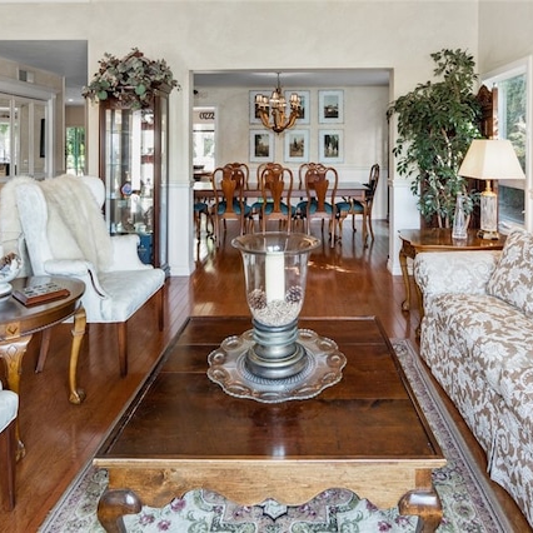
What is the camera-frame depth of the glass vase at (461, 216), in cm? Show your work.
Edges: (462, 192), (457, 240)
True size across the line of sight ≈ 35.3 cm
Size in the image = √((462 − 457)² + (240 − 192)²) = 48 px
Focal length ≈ 510 px
Depth = focal length × true size ÷ size in the image = 510 × 35.3 ÷ 48 = 375.1 cm
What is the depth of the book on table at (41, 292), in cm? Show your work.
Edges: (13, 297), (62, 285)
True size across the line of sight ≈ 20.6 cm
Size in the image = √((62 − 13)² + (297 − 285)²) = 50 px
Depth = focal length × true size ÷ size in the image = 510 × 20.6 ÷ 50 = 210.1 cm
